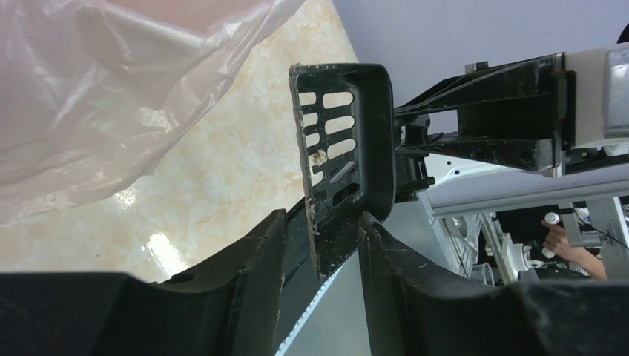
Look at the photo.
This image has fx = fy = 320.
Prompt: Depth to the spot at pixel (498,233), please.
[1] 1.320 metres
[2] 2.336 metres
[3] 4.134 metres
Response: [1] 1.320 metres

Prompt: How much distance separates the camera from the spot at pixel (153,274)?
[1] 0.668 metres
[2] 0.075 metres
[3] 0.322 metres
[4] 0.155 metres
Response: [3] 0.322 metres

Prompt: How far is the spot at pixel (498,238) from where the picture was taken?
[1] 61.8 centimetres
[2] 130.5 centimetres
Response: [2] 130.5 centimetres

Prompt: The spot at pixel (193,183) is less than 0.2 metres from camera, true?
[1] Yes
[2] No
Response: [2] No

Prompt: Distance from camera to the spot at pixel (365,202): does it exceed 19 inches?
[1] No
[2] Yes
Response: [1] No

